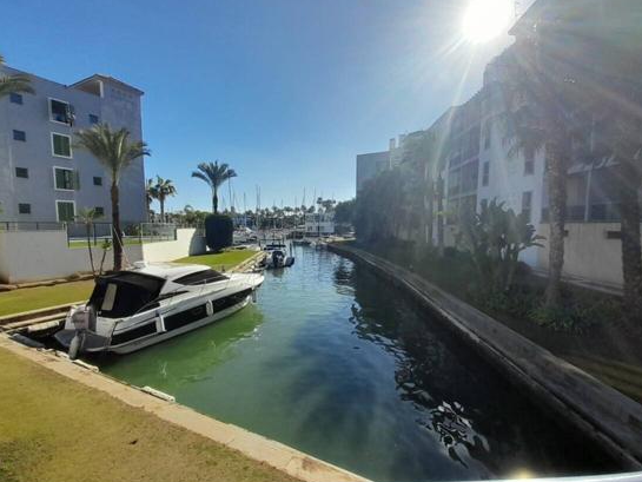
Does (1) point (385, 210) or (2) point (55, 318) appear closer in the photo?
(2) point (55, 318)

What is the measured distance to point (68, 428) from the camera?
15.2ft

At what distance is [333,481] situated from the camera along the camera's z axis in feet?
12.2

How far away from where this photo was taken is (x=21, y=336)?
9.83 metres

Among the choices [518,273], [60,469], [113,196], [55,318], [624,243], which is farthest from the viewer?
[113,196]

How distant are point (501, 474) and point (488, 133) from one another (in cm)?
2483

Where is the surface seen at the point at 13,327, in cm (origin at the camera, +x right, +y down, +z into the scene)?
(-909, 256, 1030)

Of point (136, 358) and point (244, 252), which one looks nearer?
point (136, 358)

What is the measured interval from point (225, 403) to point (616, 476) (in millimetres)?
7820

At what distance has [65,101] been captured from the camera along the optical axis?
30.8 m

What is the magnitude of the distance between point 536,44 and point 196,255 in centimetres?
2968

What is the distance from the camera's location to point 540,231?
19.4 m

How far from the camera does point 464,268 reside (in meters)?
20.6

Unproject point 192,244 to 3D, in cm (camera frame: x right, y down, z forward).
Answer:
(-1199, 39, 3288)

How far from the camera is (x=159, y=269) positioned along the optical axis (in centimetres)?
1188

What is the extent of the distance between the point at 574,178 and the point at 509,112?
31.2 ft

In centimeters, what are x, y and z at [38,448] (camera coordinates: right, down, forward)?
(-345, 253, 420)

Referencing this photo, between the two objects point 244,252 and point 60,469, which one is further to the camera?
point 244,252

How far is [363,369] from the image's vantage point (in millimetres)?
9549

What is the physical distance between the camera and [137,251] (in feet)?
74.5

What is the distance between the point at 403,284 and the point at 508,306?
10.1 meters

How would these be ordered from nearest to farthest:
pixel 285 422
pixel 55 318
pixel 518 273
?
pixel 285 422, pixel 55 318, pixel 518 273

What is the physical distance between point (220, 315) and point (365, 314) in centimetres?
636
